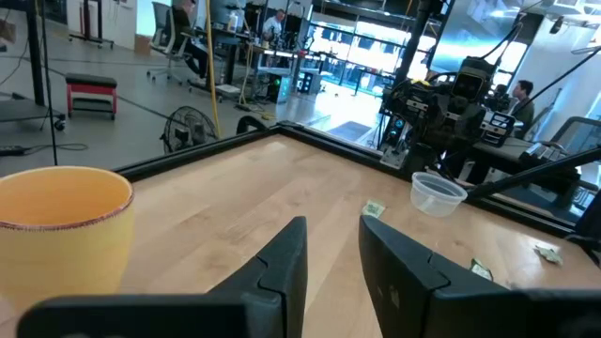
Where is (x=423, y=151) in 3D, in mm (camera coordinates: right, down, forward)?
(282, -48, 712)

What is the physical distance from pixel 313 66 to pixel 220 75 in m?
1.344

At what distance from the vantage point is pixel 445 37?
1212mm

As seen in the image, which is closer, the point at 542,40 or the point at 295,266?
the point at 295,266

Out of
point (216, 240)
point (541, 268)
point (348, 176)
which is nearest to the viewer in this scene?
point (216, 240)

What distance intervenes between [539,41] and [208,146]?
4.445 m

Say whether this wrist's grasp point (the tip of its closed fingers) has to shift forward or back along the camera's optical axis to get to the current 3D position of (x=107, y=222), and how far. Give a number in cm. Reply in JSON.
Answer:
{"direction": "forward", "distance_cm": 9.4}

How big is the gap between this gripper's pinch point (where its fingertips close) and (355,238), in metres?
0.347

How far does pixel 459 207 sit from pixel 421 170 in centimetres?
12.1

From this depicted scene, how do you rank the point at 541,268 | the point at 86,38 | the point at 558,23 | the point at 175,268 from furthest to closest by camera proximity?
the point at 86,38, the point at 558,23, the point at 541,268, the point at 175,268

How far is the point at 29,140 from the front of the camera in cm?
227.9

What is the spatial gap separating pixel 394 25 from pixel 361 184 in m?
4.056

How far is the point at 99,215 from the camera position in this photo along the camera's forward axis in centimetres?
25.0

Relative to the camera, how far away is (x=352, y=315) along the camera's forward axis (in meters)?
0.306

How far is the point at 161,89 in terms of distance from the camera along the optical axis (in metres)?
4.152

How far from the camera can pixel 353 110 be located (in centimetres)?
440.7

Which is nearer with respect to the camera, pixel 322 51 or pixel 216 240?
pixel 216 240

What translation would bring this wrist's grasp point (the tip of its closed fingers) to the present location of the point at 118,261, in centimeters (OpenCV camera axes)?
(-15.2, 5.0, 12.3)

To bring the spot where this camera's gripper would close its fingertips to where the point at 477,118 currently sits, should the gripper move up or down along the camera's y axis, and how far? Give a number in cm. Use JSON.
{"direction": "up", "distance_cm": 11.0}

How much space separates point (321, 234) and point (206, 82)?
14.888 ft

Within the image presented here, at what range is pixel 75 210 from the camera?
243 mm

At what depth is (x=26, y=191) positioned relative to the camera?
21.6 centimetres

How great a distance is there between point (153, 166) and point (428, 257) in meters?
0.478

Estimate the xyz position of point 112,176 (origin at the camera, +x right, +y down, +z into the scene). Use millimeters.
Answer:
(-157, 4, 248)

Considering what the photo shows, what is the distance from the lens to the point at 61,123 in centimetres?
261.4

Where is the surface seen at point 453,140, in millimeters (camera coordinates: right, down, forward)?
(335, -71, 676)

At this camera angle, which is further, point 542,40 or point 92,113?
point 542,40
